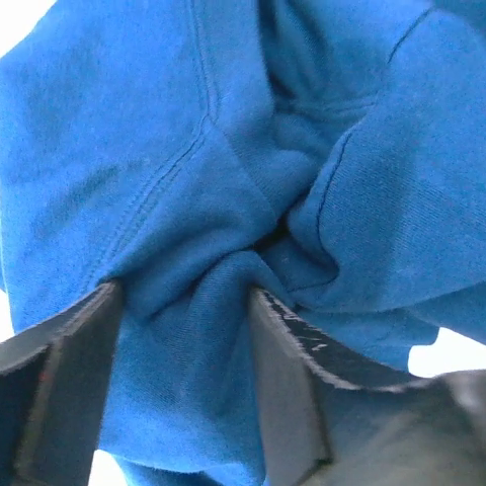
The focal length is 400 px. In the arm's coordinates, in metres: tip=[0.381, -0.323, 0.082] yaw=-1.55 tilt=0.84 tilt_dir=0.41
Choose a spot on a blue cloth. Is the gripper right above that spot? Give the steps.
Blue cloth: pixel (174, 132)
Going straight down, the gripper lands at: (183, 292)
Error right in the image ≈ 0.002 m
Error up in the image ≈ 0.057 m
Image right, in the arm's axes = (cos(yaw), sin(yaw)) = (cos(-1.55), sin(-1.55)) = (0.021, -1.000)
Image up, in the arm's axes = (-sin(yaw), cos(yaw)) = (1.000, 0.021)
Move = error right * image right + error up * image up = 0.002 * (0.021, -1.000) + 0.057 * (1.000, 0.021) = (0.057, -0.001) m
New position = tip + move = (0.381, -0.323) + (0.057, -0.001) = (0.438, -0.324) m
Distance to move = sqrt(0.057^2 + (-0.001)^2) = 0.057 m
Lined up (within 0.02 m)? 0.057 >= 0.02, so no
